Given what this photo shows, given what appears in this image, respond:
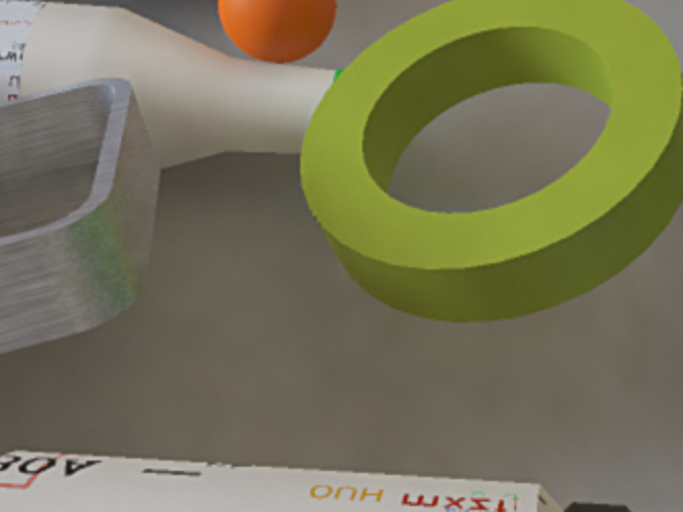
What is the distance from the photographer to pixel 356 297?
0.450 metres

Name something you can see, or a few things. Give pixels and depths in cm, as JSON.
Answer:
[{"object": "ball", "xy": [276, 5], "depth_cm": 44.2}]

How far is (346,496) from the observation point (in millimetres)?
269

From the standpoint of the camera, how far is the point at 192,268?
462 mm

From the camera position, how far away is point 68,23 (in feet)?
1.483

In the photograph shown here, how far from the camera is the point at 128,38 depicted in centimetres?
45.1
